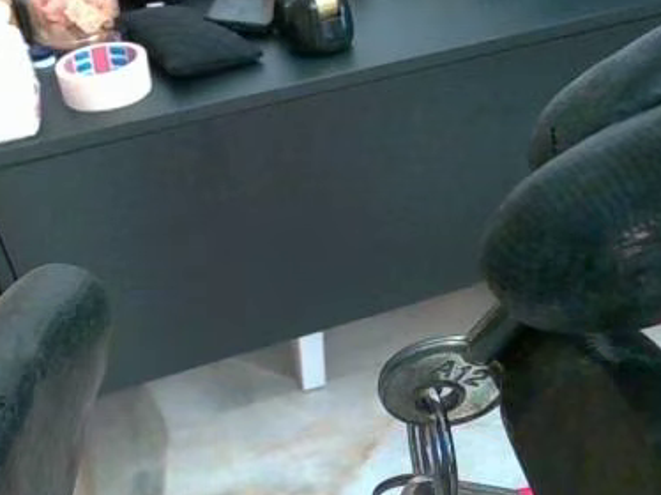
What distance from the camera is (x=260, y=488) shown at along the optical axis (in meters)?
0.98

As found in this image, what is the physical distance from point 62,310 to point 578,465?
0.06m

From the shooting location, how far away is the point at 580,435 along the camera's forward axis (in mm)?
80

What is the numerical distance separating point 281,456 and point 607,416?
100.1cm

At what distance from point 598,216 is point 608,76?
2.7cm

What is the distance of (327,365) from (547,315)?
1113 mm

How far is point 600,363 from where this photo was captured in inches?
3.04

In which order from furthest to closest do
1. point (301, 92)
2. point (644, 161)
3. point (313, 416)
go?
1. point (313, 416)
2. point (301, 92)
3. point (644, 161)

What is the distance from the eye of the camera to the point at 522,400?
0.305ft

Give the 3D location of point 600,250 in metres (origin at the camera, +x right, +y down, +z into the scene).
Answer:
(0.025, 0.000, 0.071)

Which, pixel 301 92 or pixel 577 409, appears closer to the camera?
pixel 577 409

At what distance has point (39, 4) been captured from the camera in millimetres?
792

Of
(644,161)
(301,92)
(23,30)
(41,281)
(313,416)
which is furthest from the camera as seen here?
(313,416)

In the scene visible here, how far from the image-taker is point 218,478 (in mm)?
1001

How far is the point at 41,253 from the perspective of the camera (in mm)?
701

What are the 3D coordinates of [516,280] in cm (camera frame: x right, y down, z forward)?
(1.9, 0.3, 7.5)

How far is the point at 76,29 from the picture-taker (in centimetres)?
79.5

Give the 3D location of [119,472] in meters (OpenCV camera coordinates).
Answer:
(-0.308, 0.331, 1.015)

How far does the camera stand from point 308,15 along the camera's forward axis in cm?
74.9

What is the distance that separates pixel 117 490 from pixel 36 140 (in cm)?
56.6

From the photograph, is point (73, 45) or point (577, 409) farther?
point (73, 45)

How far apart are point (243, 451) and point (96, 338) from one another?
994mm

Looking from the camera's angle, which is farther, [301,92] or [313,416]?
[313,416]
